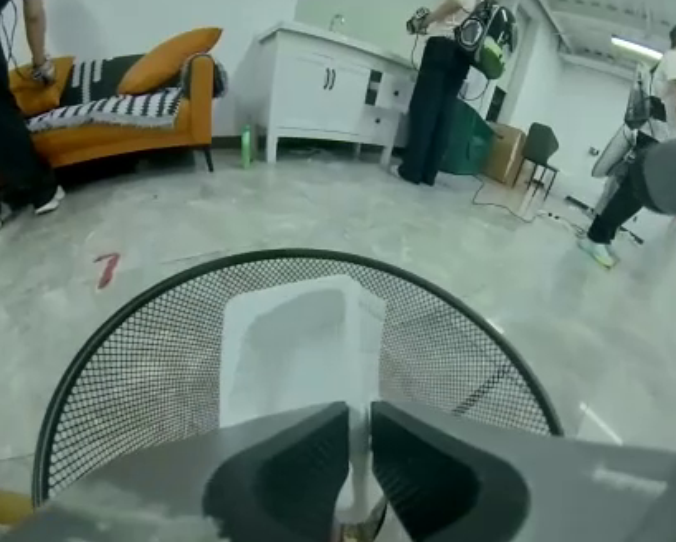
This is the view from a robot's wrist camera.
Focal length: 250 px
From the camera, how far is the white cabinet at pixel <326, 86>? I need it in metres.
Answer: approx. 1.24 m
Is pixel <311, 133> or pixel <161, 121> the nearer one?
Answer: pixel <161, 121>
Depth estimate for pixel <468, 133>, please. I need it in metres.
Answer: approx. 1.75 m
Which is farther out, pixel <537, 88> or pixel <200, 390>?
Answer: pixel <537, 88>
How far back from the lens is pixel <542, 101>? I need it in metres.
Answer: approx. 2.72 m
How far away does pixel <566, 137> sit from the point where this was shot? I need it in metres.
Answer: approx. 2.77 m
